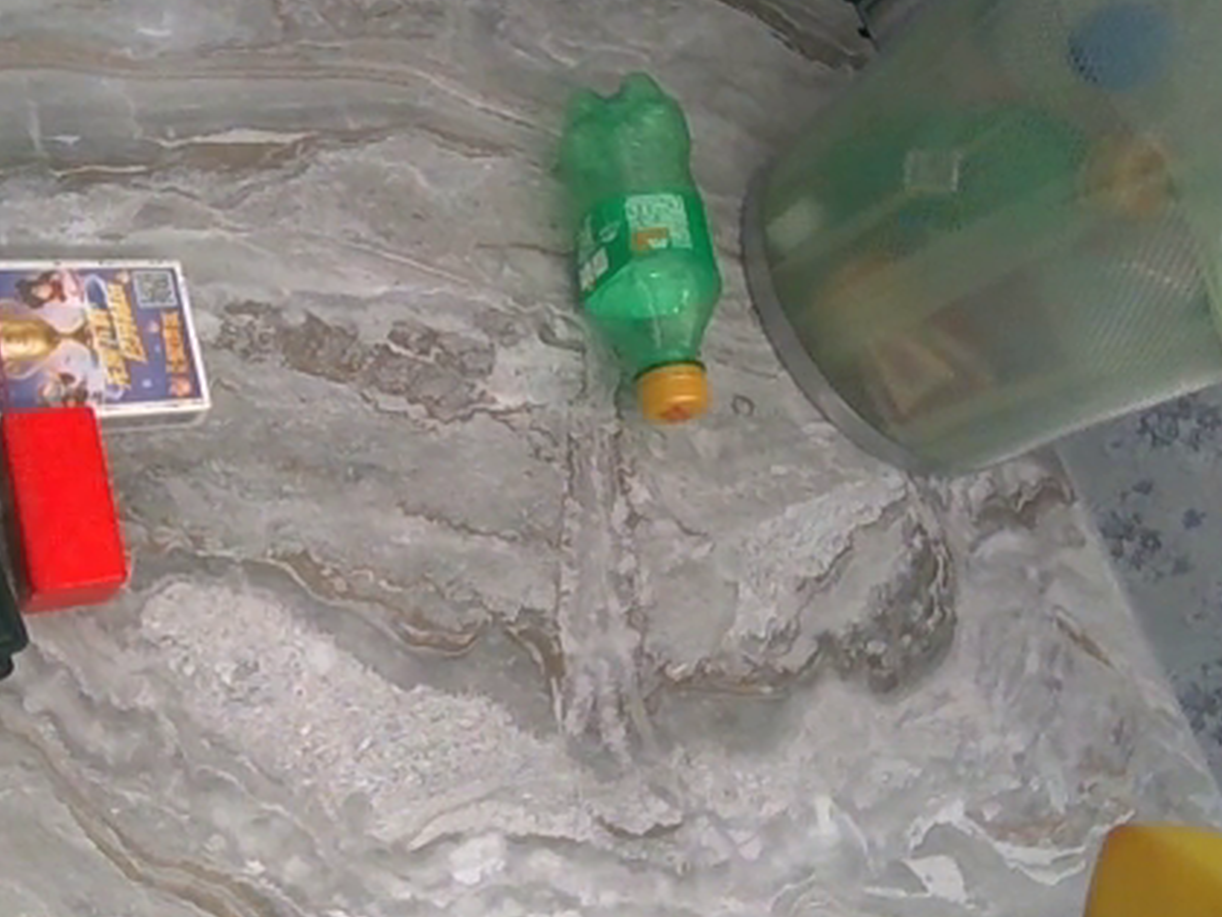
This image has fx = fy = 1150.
Which would use up less space in a suitcase: the red block at (62, 510) or the green soda bottle at (638, 216)?
the red block
To move the view from the green soda bottle at (638, 216) over to the red block at (62, 510), should the camera pan right or left?
left
If a tool sweeps the green soda bottle at (638, 216) leftward in the camera image, does the green soda bottle at (638, 216) get closer to the red block at (62, 510)?
yes
Would the red block at (62, 510) slide through a gap that the green soda bottle at (638, 216) only barely fits through?
yes
